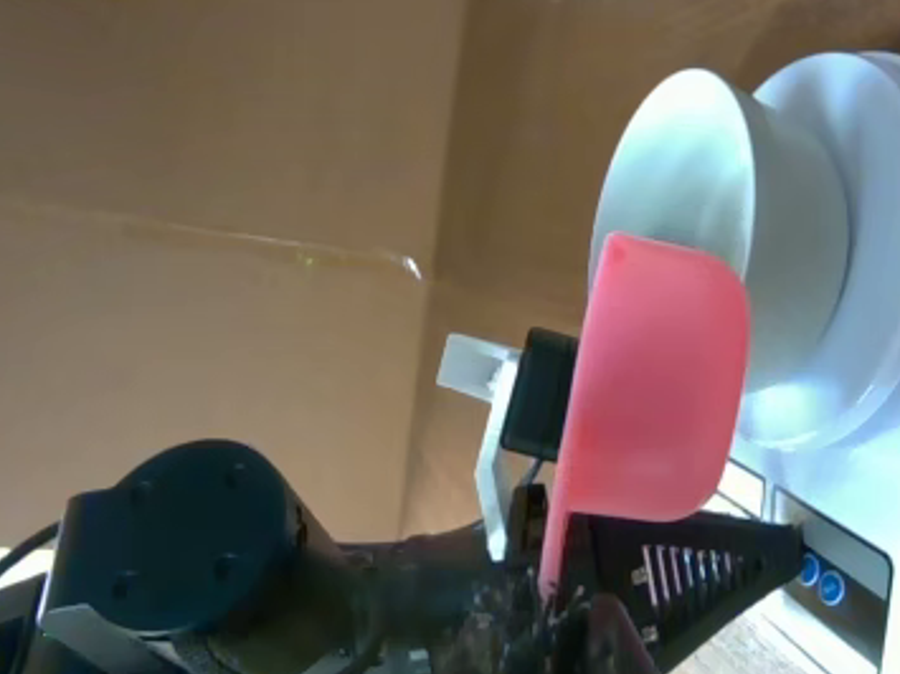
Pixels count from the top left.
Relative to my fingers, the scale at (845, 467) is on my right.
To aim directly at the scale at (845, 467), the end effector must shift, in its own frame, down.
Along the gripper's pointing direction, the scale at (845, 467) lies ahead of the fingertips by 16.4 centimeters.
